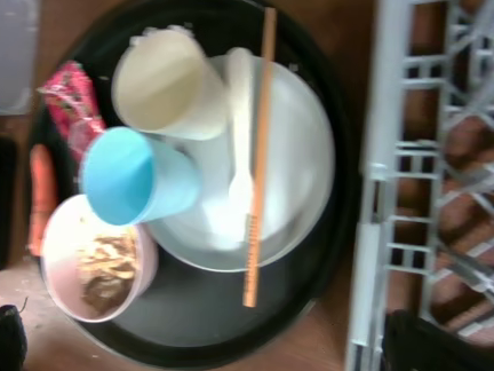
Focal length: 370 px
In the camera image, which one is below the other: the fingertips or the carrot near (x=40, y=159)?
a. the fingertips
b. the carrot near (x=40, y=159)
a
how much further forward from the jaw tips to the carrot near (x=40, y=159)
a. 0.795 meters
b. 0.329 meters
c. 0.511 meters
b
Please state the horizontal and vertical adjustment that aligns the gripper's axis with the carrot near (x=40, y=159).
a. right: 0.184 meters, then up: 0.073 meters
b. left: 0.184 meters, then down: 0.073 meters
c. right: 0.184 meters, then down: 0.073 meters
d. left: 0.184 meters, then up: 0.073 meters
b
